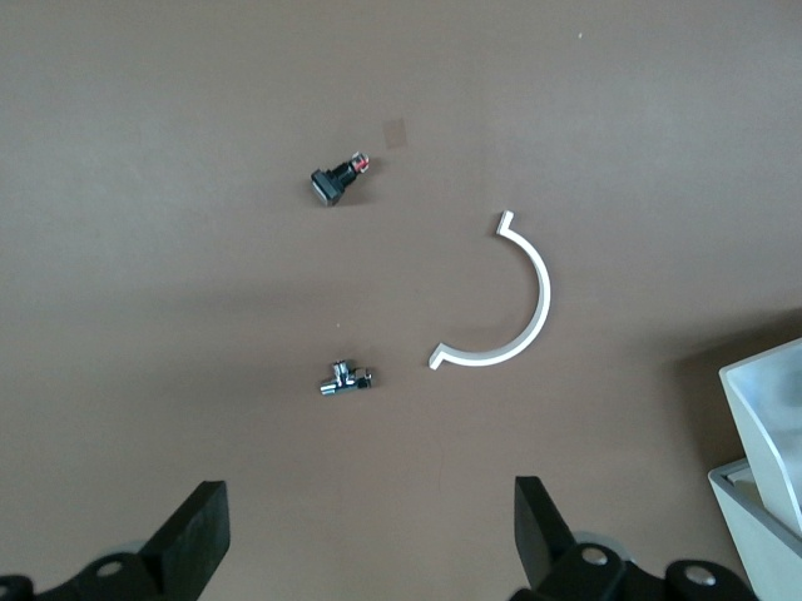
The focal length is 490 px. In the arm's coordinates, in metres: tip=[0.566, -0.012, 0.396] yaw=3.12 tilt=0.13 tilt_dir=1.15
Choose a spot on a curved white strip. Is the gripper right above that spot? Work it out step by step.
Curved white strip: at (444, 353)
Going straight down, the gripper lands at: (413, 288)
Gap right in the image: about 0.035 m
Gap up in the image: about -0.072 m
Image right, in the arm's axes = (cos(yaw), sin(yaw)) = (cos(3.12), sin(3.12)) = (-1.000, 0.022)
Image up, in the arm's axes = (-sin(yaw), cos(yaw)) = (-0.022, -1.000)
Move = gap right * image right + gap up * image up = 0.035 * (-1.000, 0.022) + (-0.072) * (-0.022, -1.000) = (-0.033, 0.073) m
New position = tip + move = (0.566, -0.012) + (-0.033, 0.073) = (0.533, 0.061) m
Distance to move = sqrt((-0.033)^2 + 0.073^2) = 0.080 m
Lined up (within 0.02 m)? 0.080 >= 0.02, so no
